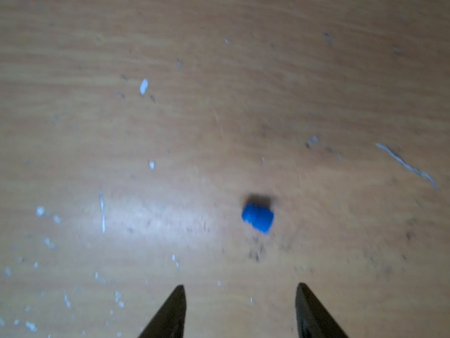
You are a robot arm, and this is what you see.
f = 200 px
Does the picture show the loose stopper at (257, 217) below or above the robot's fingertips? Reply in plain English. The loose stopper at (257, 217) appears above the robot's fingertips in the picture.
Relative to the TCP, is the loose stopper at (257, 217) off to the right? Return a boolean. True
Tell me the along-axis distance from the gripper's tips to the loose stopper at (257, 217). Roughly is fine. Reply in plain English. The along-axis distance from the fingertips to the loose stopper at (257, 217) works out to 5 centimetres.
